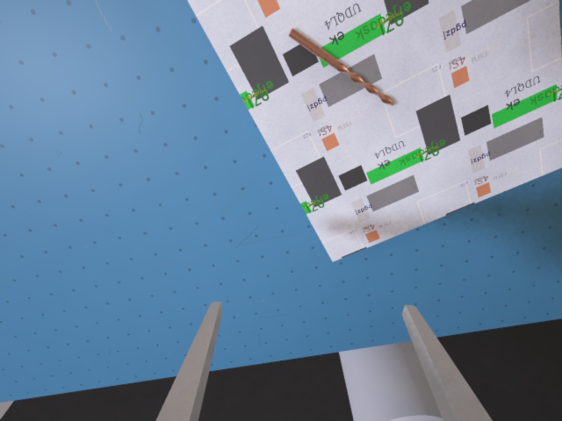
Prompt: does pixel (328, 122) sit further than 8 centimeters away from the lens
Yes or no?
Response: Yes.

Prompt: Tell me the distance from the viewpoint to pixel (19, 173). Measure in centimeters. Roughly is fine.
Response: 16 centimeters.

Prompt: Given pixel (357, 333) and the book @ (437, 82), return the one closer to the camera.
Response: The book @ (437, 82).

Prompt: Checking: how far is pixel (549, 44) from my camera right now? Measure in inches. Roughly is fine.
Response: 4 inches.

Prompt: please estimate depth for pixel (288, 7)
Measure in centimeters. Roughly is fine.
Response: 11 centimeters.

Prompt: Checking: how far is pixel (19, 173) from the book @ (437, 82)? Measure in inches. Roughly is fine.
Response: 8 inches.

